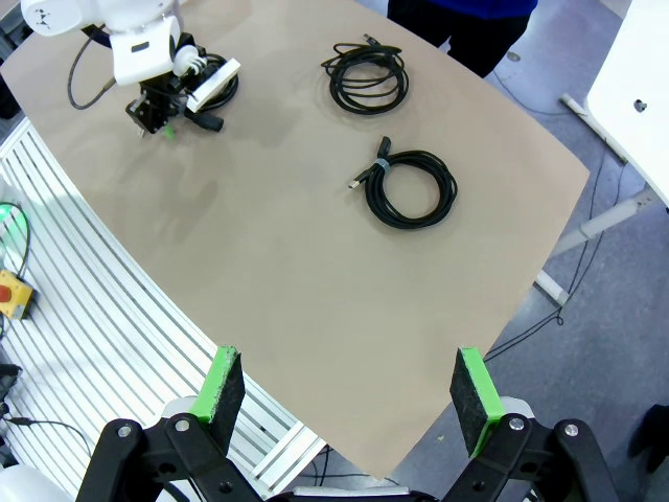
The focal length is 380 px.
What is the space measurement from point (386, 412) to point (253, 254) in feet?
0.874

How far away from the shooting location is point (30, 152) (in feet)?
2.248

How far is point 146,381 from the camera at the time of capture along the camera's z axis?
583 millimetres

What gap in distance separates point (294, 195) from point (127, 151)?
0.287m

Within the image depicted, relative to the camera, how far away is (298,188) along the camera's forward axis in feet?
1.686

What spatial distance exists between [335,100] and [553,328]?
54.32 inches

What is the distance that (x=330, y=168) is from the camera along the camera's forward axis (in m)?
0.522

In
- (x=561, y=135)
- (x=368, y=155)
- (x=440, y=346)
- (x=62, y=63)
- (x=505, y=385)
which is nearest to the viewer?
(x=440, y=346)

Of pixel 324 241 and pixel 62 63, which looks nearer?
pixel 324 241

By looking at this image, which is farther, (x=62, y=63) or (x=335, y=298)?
(x=62, y=63)

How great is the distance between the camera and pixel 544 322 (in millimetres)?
1414

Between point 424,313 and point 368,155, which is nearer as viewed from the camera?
point 424,313

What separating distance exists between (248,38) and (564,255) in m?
1.539

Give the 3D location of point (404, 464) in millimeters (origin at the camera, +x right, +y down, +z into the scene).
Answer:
(269, 784, 1290)

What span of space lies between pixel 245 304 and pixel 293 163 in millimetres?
207

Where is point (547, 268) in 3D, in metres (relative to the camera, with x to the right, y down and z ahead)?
(0.927, 0.034, 1.465)

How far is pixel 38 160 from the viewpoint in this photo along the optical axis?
679mm

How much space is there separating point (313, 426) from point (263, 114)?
44.7cm

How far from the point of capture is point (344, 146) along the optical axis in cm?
53.1

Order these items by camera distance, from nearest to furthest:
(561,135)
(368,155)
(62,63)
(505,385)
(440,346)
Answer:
(440,346), (368,155), (62,63), (505,385), (561,135)

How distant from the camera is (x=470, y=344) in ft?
1.548

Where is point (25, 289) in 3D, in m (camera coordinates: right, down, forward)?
(-0.611, 0.057, 0.569)

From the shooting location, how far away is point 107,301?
61.2 centimetres
